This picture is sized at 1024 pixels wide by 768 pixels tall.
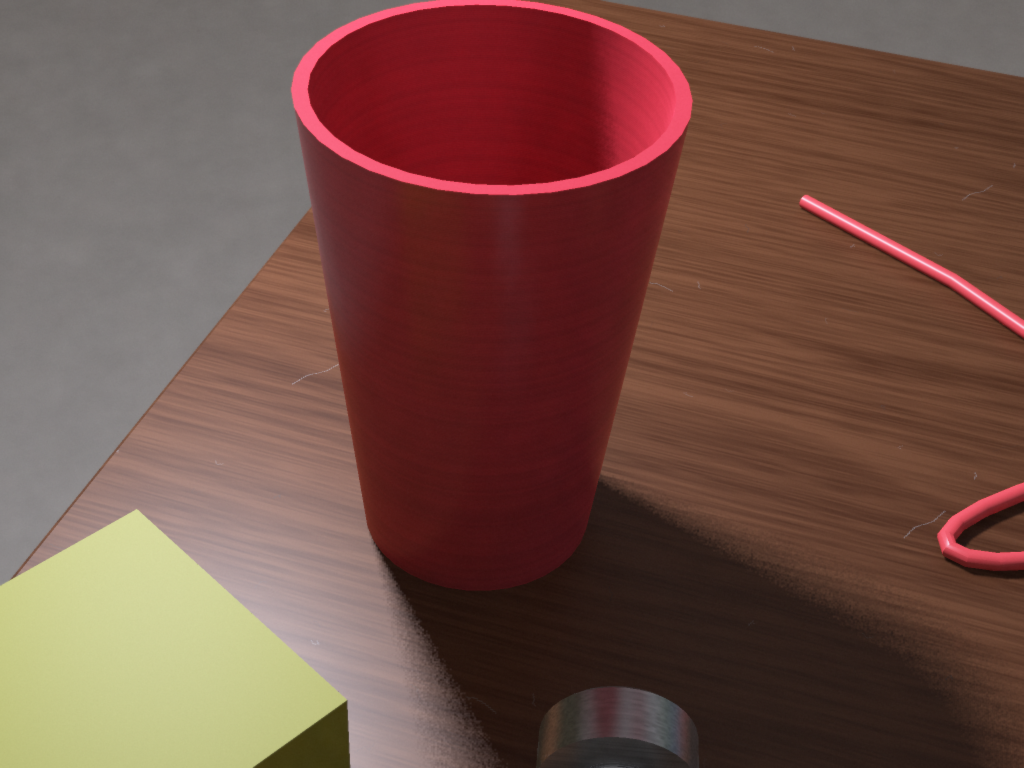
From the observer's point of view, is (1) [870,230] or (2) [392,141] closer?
(2) [392,141]

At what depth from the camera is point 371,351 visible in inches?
11.40

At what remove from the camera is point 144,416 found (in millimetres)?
372

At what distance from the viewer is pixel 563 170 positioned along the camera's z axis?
12.71 inches

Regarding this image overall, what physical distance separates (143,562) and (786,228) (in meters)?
0.255

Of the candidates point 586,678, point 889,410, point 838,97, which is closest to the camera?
point 586,678

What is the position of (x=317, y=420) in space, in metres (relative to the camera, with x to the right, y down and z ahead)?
(-0.049, 0.009, 0.373)

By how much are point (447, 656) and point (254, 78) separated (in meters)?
1.721

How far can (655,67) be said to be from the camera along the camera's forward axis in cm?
29.2

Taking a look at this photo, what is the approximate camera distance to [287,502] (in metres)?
0.350

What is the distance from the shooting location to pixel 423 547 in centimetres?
32.4

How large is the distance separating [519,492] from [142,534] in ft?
0.270

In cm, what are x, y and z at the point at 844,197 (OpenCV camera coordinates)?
(10.4, -5.8, 46.4)

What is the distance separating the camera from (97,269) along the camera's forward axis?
1.605 meters

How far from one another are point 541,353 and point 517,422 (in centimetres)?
1.9

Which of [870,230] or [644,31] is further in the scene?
[644,31]

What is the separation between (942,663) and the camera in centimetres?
32.1
